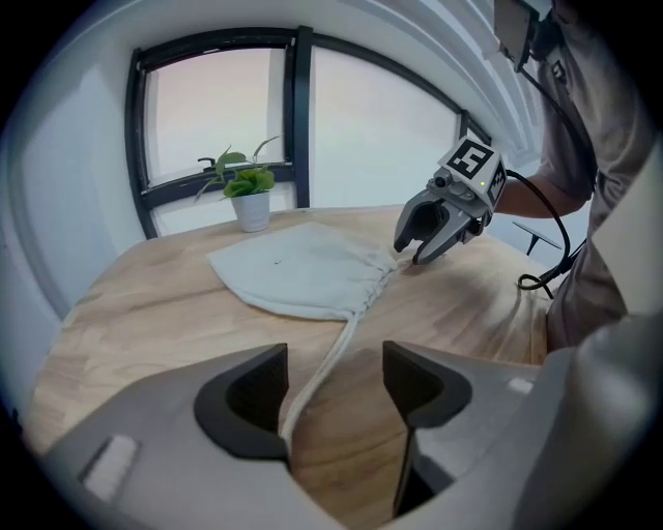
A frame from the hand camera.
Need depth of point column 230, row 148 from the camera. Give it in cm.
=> 60.2 centimeters
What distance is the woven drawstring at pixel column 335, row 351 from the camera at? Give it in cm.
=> 12.5 centimeters
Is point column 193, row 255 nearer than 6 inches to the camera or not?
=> No
